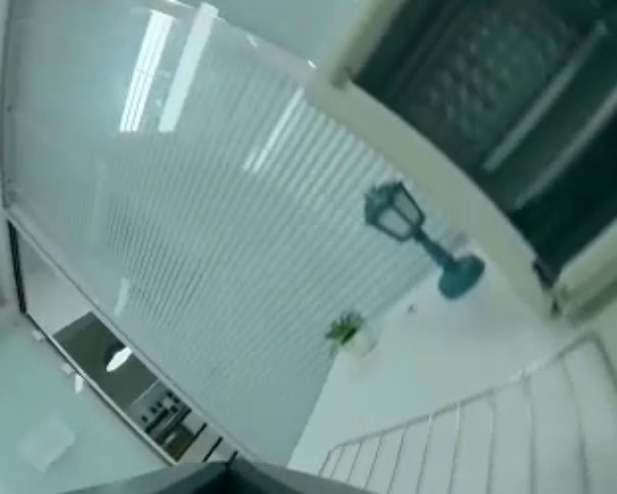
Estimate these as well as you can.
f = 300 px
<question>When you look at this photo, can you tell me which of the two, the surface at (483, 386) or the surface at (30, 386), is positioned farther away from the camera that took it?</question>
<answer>the surface at (30, 386)</answer>
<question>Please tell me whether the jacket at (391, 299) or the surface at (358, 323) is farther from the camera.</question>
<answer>I can't tell, because I don't see any jacket.</answer>
